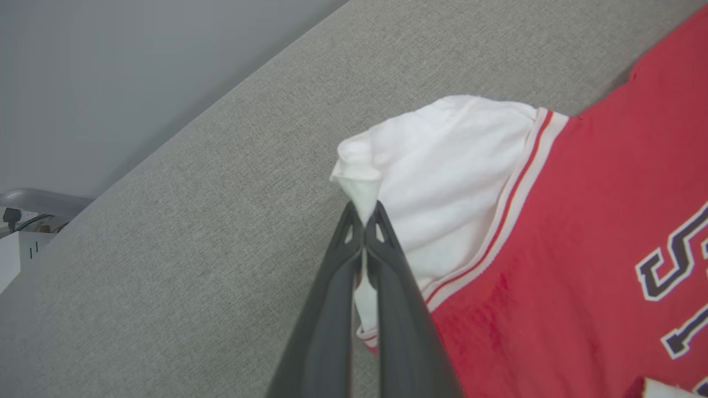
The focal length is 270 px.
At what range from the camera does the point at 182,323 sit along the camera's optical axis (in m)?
0.164

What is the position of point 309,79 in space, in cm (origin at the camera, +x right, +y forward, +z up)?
(-3.5, 20.7, 8.5)

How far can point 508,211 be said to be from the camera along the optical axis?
5.95 inches

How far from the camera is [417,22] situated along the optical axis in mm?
208

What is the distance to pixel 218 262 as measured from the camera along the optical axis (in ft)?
0.563

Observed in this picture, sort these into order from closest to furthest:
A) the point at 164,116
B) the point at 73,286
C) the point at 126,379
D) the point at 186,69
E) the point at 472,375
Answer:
1. the point at 472,375
2. the point at 126,379
3. the point at 73,286
4. the point at 186,69
5. the point at 164,116

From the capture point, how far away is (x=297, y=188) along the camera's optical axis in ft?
0.584

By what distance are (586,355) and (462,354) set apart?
6.6cm

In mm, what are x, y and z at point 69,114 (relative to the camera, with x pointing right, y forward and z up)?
(-370, 330, 97)

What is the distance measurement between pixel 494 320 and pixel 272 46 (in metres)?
0.455

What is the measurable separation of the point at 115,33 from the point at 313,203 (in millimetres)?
329

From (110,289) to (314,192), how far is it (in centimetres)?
15.9

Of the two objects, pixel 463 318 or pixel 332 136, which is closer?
pixel 463 318

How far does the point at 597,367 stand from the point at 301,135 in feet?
0.720

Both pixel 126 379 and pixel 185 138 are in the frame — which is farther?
pixel 185 138

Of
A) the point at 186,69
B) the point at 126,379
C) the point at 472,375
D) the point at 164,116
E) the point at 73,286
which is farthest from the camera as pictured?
the point at 164,116

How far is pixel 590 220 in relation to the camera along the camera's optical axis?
0.150 metres

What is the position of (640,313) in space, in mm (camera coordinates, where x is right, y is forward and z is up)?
(157, 139, -68)

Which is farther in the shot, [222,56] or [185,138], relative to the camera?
[222,56]

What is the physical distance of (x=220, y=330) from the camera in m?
0.160

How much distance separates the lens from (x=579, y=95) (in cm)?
17.1

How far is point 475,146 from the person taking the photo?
0.153m
